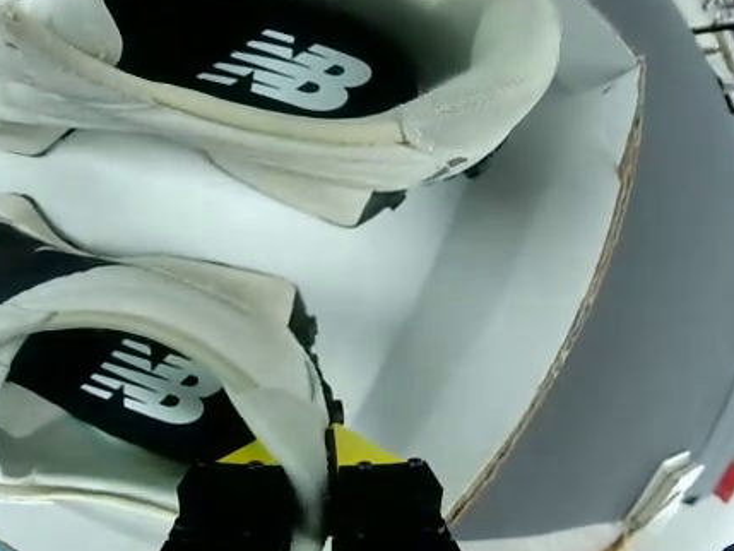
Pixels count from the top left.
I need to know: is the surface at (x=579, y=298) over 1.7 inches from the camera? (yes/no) Yes.
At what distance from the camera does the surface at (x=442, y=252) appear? Around 7.4 inches.
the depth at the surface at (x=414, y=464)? 3.3 inches from the camera.
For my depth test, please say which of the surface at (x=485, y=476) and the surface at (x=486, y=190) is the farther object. It's the surface at (x=486, y=190).
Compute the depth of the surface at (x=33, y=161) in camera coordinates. Depth: 4.7 inches.
